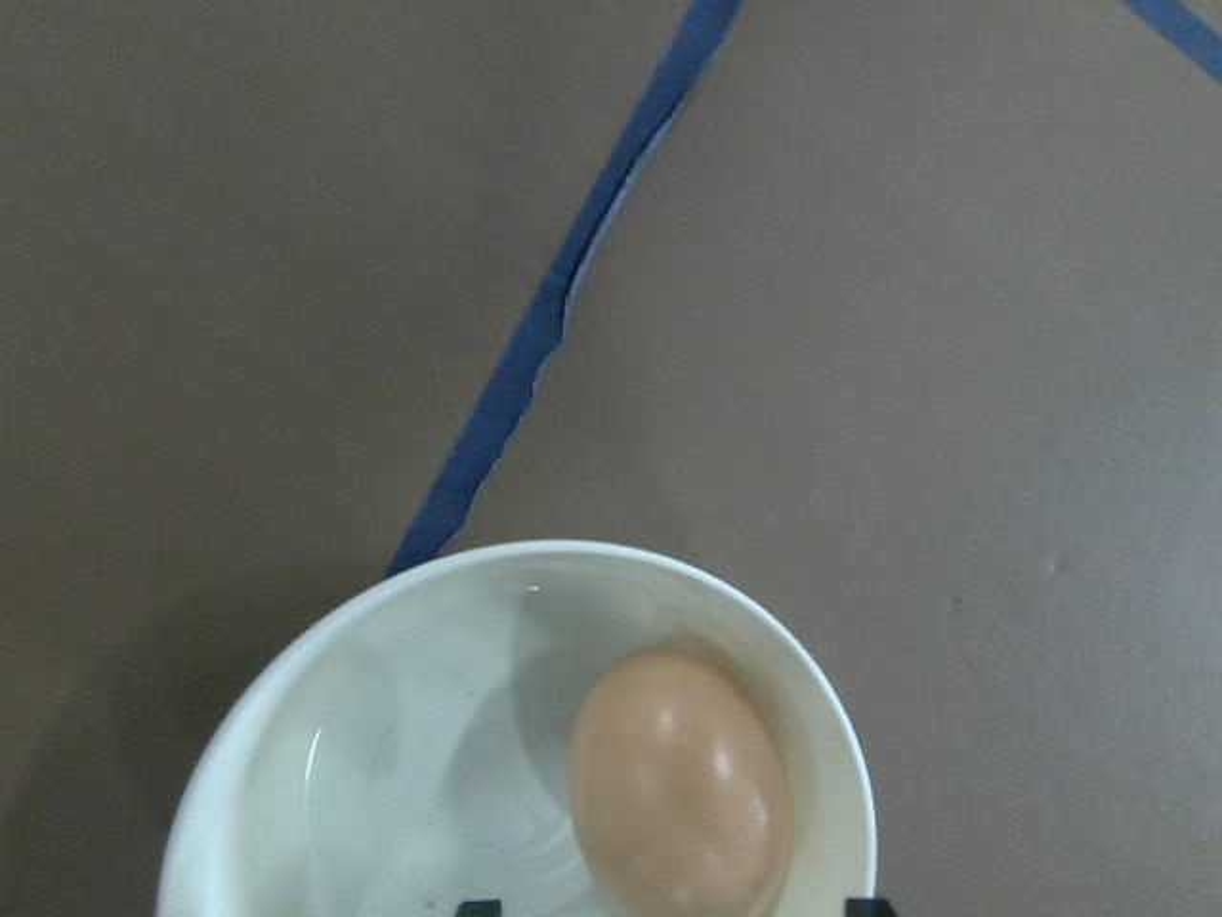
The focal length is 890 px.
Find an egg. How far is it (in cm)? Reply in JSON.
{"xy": [690, 816], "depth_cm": 17.4}
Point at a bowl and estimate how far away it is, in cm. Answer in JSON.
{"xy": [384, 774], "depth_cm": 18.4}
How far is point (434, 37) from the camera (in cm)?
18.2
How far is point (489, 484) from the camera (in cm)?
19.0
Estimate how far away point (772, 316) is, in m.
0.202
